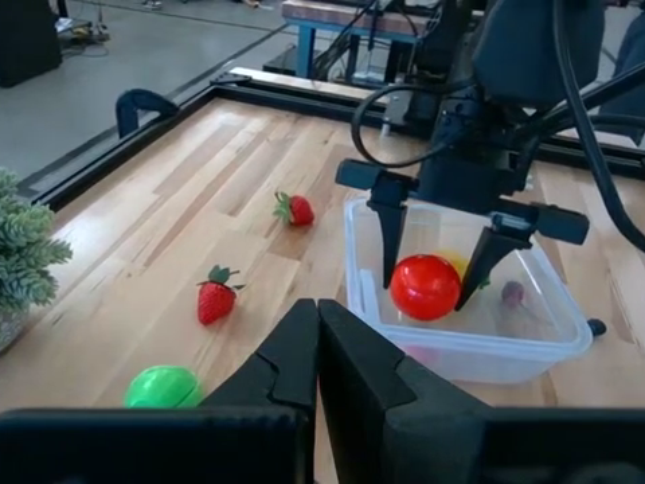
- Sideways direction to move the gripper away from the red tomato at (425,280)?
- left
- the spot where the strawberry at (217,297) is: what camera-relative move (left/right, up/down, forward/back) gets the red tomato at (425,280) there?
- left by 16.9 cm, down by 1.6 cm, forward by 1.6 cm
